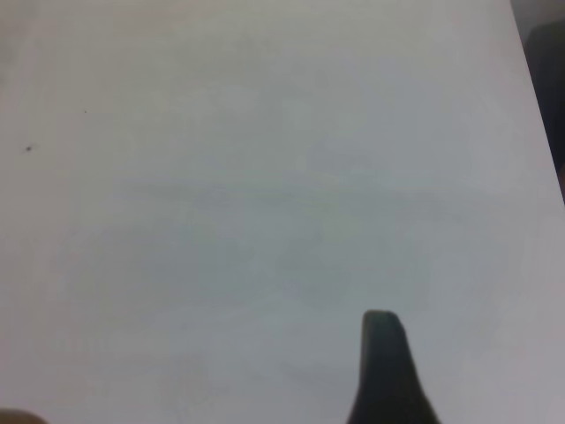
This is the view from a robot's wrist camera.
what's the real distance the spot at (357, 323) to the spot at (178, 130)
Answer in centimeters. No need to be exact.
26 cm
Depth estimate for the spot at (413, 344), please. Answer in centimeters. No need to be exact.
43 cm
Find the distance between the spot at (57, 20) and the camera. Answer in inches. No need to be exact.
25 in
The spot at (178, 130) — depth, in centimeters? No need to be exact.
55 cm
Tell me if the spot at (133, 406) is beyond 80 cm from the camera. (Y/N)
N
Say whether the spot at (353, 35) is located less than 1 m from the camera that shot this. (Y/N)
Y
